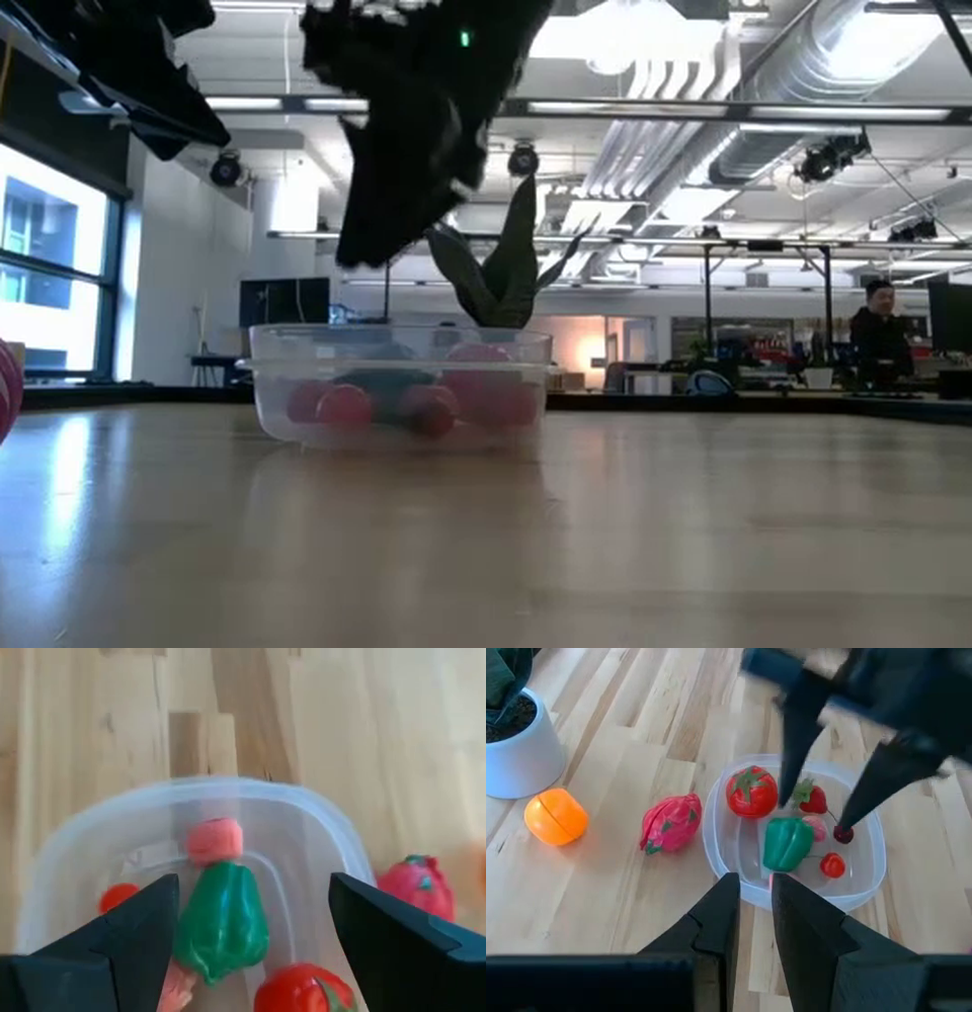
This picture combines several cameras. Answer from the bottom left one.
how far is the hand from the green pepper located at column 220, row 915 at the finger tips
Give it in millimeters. 52
